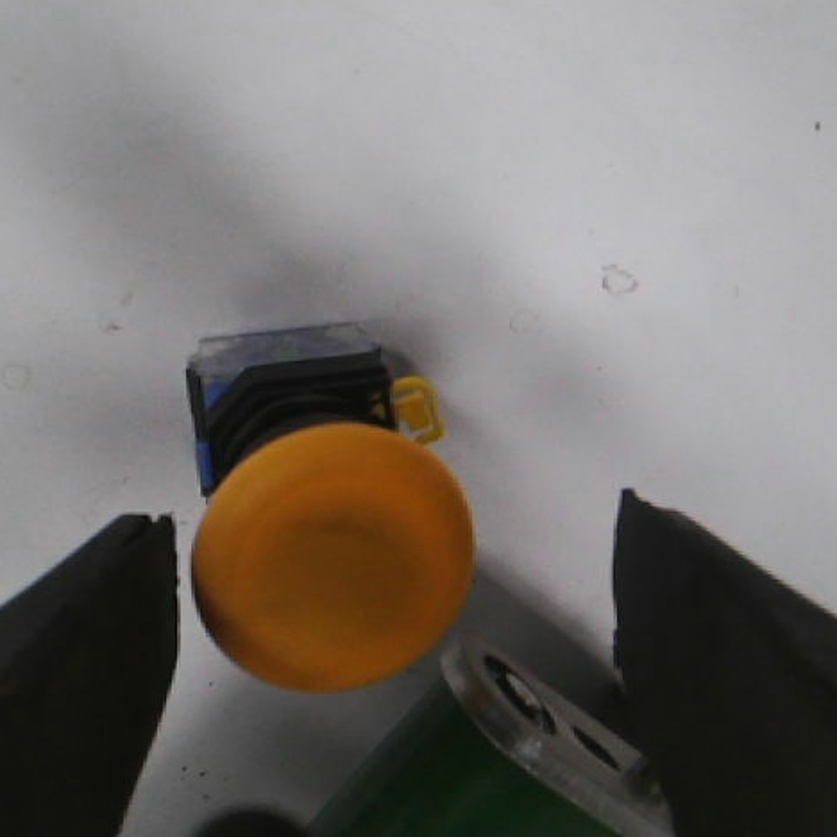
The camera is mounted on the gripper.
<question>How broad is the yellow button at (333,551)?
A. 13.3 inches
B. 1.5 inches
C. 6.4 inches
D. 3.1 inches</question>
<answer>B</answer>
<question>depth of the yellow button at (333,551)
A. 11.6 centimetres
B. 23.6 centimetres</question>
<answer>A</answer>
